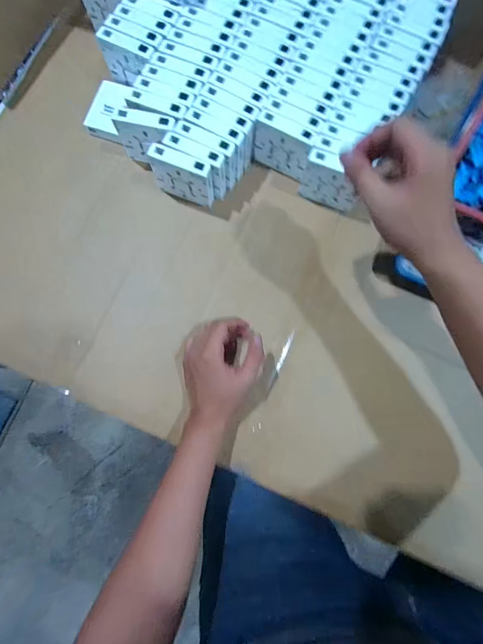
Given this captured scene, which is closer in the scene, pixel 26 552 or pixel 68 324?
pixel 68 324

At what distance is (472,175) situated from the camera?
1.435 feet

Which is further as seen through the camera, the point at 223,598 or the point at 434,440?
the point at 434,440

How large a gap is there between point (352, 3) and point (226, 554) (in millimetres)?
788

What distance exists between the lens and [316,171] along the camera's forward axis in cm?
45.8

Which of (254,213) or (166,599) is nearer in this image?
(166,599)

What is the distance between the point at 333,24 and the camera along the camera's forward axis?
1.489 ft

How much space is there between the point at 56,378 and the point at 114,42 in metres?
0.485

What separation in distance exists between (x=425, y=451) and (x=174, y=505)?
1.219ft

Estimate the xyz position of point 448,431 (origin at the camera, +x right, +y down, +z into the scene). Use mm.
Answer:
(295, 156, 458)

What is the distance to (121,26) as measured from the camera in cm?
45.6

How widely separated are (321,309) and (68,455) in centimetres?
112.6

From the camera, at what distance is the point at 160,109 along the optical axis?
0.440 meters

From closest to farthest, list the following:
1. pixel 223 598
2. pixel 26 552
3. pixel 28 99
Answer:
pixel 223 598, pixel 28 99, pixel 26 552

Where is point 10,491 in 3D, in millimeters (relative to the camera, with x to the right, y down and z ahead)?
(-813, 597, 1131)

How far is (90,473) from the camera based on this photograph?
1.161 metres

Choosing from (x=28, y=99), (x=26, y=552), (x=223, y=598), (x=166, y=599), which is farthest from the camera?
(x=26, y=552)

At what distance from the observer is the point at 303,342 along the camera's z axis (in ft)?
1.569

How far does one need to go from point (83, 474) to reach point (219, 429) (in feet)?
3.292

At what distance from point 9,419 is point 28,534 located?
39.7 centimetres

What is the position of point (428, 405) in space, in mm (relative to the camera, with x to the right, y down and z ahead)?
(271, 121, 467)

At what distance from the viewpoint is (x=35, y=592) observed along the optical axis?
110.2 centimetres

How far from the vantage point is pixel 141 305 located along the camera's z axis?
1.663ft
